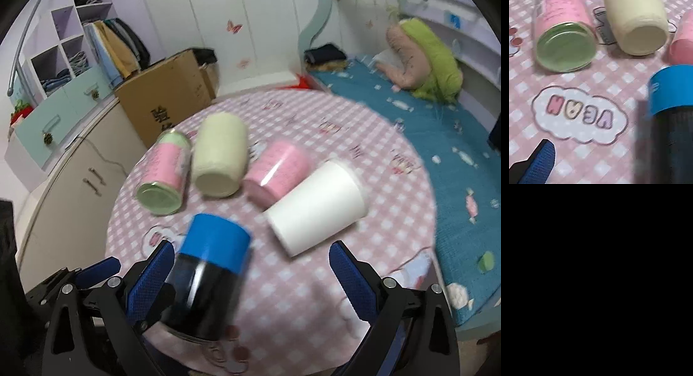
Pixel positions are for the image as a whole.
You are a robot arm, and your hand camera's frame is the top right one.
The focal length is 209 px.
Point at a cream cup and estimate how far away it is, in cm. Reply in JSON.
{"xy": [635, 12], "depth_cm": 21.8}
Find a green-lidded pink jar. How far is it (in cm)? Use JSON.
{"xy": [561, 22], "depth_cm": 18.0}
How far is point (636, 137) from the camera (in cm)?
19.9
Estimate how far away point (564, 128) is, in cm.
19.0
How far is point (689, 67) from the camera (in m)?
0.17
